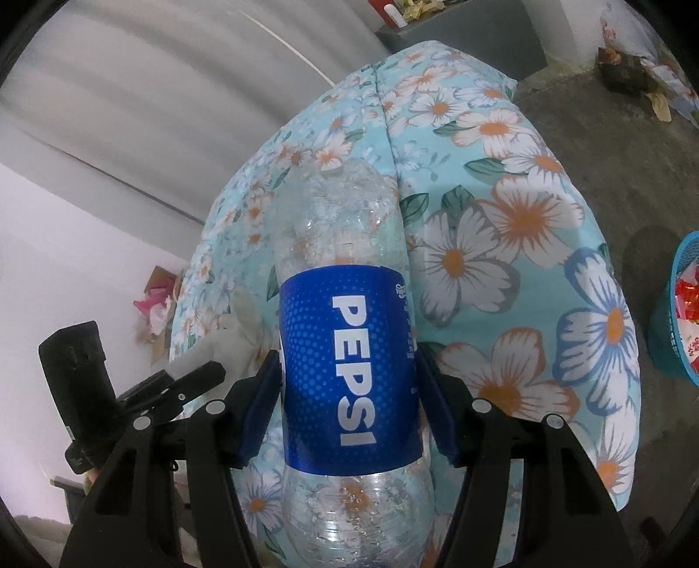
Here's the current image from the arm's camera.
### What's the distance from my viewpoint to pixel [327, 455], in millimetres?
approximately 82 mm

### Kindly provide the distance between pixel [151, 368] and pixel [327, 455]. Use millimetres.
approximately 1724 mm

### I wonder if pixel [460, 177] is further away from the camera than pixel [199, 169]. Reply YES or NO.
NO

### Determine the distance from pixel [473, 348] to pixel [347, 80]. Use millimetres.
approximately 440 mm

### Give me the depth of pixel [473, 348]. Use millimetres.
approximately 119 mm

